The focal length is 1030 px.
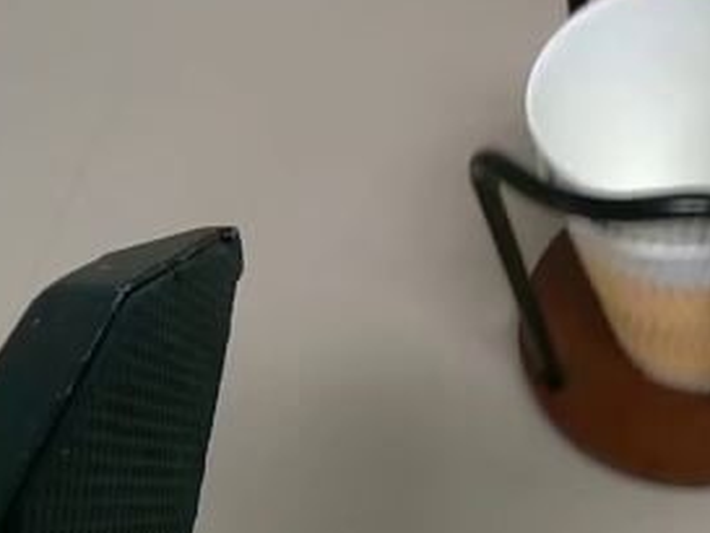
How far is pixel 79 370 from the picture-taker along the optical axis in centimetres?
7.2

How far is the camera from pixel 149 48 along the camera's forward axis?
1.534 ft

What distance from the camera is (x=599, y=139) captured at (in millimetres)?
257

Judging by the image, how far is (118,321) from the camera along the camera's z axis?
7.8cm

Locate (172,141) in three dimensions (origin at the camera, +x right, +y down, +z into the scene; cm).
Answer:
(-7.4, -5.2, 42.9)

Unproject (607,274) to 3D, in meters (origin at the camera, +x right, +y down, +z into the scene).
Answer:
(0.063, 0.002, 0.251)

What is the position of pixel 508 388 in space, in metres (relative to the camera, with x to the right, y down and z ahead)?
(0.048, 0.038, 0.320)

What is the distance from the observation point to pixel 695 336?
25.8 cm

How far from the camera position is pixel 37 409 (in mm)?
69

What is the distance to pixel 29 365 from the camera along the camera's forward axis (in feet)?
0.243

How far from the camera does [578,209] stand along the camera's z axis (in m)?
0.205

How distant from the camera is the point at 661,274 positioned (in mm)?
235
